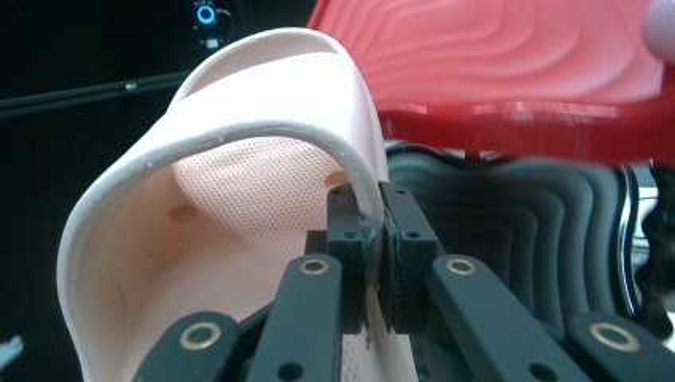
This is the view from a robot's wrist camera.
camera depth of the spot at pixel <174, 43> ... 120.4 cm
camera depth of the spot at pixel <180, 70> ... 120.5 cm
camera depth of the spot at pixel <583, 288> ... 30.2 cm
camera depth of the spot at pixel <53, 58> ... 93.3 cm
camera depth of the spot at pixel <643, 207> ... 31.7 cm
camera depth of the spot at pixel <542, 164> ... 36.3 cm
